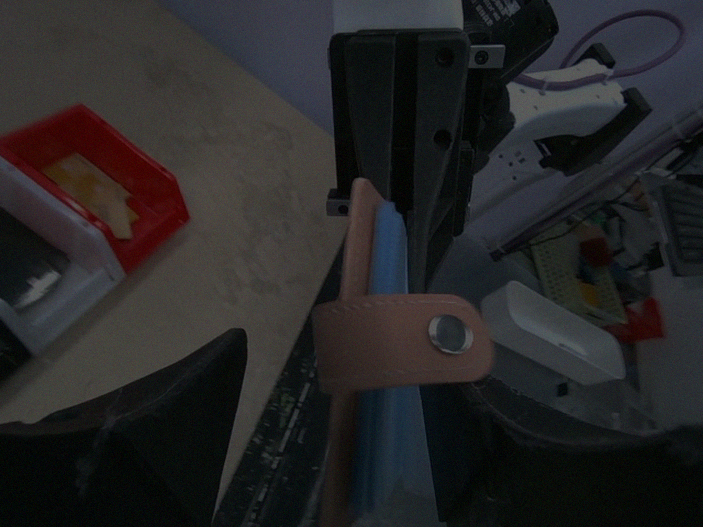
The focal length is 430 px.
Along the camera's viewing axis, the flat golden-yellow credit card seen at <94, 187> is 21.6 inches out.
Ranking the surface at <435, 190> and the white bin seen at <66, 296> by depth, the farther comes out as the white bin seen at <66, 296>.
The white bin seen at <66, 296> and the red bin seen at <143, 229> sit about 5.9 inches from each other.
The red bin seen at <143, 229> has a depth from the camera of 22.1 inches.
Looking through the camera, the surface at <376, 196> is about 5.4 inches away.
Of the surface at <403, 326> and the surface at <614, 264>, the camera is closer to the surface at <403, 326>.
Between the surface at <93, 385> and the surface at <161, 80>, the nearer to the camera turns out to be the surface at <93, 385>.
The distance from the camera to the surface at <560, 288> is 39.2 inches.
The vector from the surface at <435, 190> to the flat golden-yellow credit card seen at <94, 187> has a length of 20.9 inches.
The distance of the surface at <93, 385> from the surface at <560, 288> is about 36.9 inches.
